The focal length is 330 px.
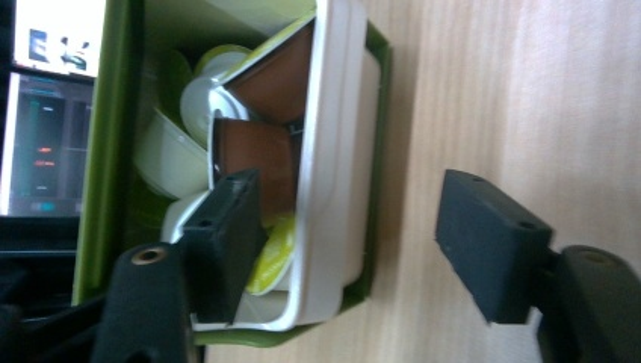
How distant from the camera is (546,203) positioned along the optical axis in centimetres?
10.6

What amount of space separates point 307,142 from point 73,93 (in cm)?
171.3

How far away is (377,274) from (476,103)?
97 millimetres

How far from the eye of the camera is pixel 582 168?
3.84 inches

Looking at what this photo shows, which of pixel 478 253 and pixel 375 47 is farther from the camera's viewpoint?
pixel 375 47

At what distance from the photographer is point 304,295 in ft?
0.379

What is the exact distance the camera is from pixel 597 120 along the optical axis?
0.312 ft

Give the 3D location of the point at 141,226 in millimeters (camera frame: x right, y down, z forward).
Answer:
(-85, 21, 155)

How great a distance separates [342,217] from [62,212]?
1.718 m

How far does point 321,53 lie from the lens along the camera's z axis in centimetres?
11.5

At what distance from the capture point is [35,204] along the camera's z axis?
1.387 meters

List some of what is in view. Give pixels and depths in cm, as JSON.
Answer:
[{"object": "white tray", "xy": [333, 152], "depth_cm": 11.9}, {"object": "green box", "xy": [112, 152], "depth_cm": 12.1}]

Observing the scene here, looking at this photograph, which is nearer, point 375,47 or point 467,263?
point 467,263

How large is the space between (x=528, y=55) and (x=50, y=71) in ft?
5.909

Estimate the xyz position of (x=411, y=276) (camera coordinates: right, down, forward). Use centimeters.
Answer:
(4.3, 4.4, 15.4)

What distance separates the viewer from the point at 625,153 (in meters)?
0.089

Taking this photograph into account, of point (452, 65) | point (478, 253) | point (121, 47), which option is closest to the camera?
point (478, 253)

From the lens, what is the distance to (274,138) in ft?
0.413
